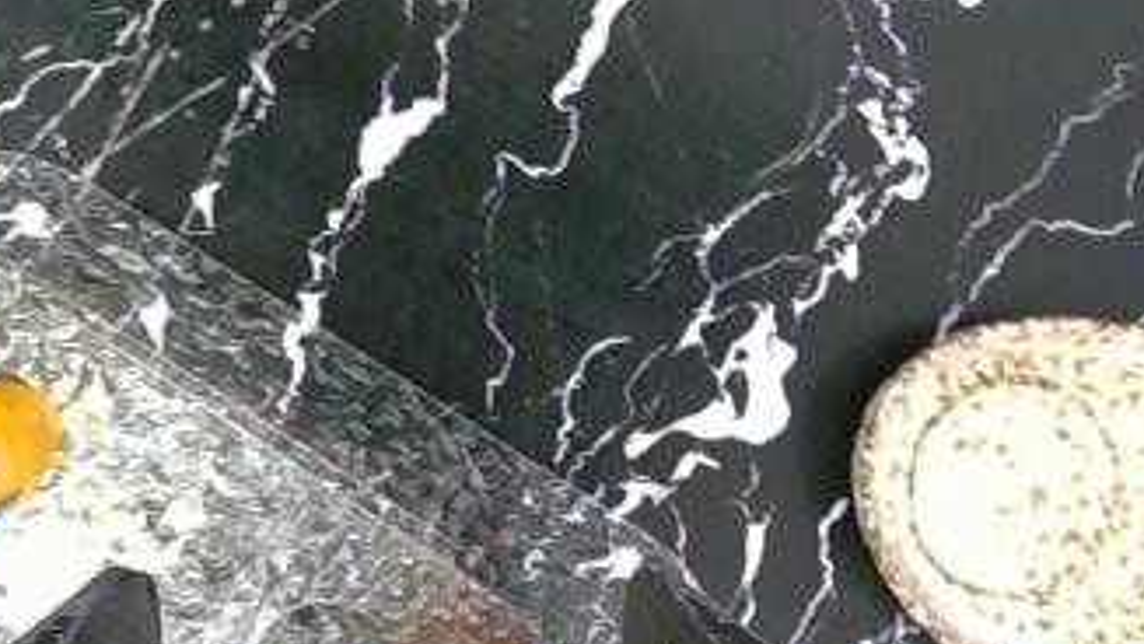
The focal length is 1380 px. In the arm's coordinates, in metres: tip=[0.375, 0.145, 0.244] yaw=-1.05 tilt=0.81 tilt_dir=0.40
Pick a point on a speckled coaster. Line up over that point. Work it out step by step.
Speckled coaster: pixel (1093, 512)
Spot straight below the gripper: (314, 470)
Offset right in the picture ≈ 0.236 m
Offset up in the picture ≈ -0.024 m
Picture right, in the arm's axes = (cos(yaw), sin(yaw)) = (cos(-1.05), sin(-1.05)) = (0.498, -0.867)
Picture up, in the arm's axes = (-sin(yaw), cos(yaw)) = (0.867, 0.498)
Move = offset right × picture right + offset up × picture up = 0.236 × (0.498, -0.867) + (-0.024) × (0.867, 0.498) = (0.097, -0.217) m
Target = tip + move = (0.375, 0.145) + (0.097, -0.217) = (0.472, -0.072) m
Length of the move = √(0.097² + (-0.217)²) = 0.238 m
Lined up before moving (within 0.02 m)? 0.238 ≥ 0.02, so no
